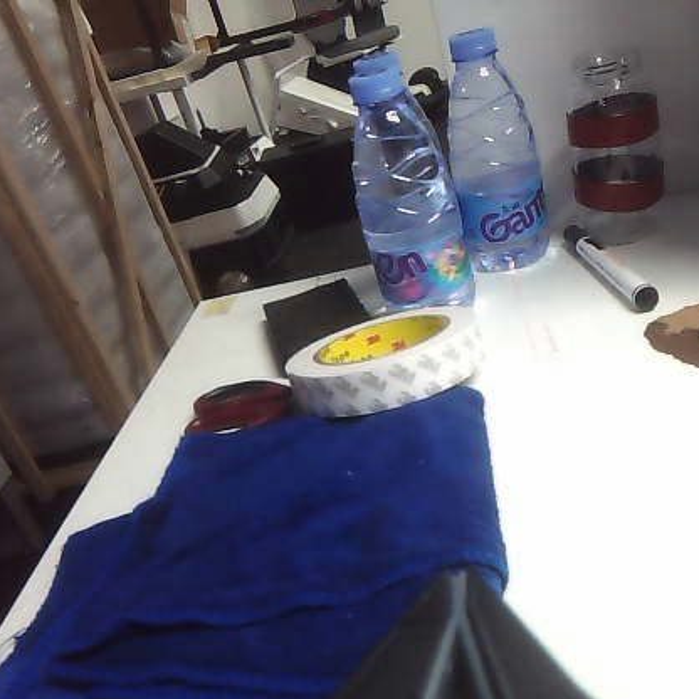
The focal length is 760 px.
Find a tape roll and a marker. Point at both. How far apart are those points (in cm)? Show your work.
Tape roll: at (382, 357), depth ≈ 40.8 cm
Marker: at (609, 269), depth ≈ 50.7 cm
Gap across the image ≈ 15.5 cm
Depth gap = 50.7 - 40.8 = 9.9 cm
Straight-line distance = sqrt(gap across the image^2 + depth gap^2) = sqrt(15.5^2 + 9.9^2) = 18.4 cm
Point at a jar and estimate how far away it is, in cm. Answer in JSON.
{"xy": [612, 126], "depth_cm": 54.8}
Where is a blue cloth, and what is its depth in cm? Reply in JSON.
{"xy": [257, 605], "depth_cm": 29.7}
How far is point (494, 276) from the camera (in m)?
0.56
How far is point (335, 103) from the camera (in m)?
1.38
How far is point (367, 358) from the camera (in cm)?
41.5
